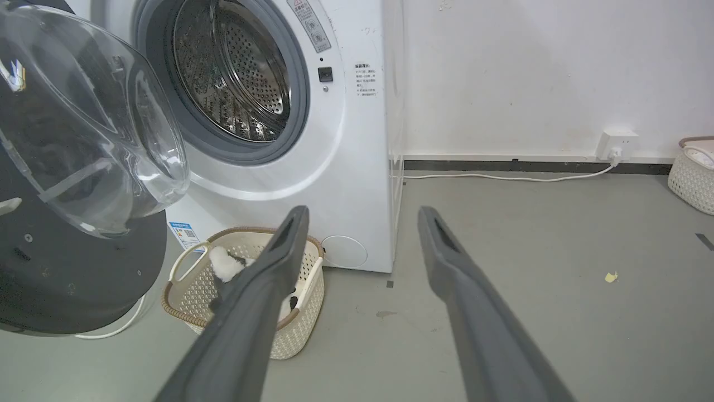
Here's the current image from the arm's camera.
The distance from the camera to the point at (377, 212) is 21.6 inches.
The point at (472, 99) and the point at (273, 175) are 27.0 inches apart.
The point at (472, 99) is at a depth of 34.7 inches.
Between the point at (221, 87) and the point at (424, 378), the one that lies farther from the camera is the point at (221, 87).
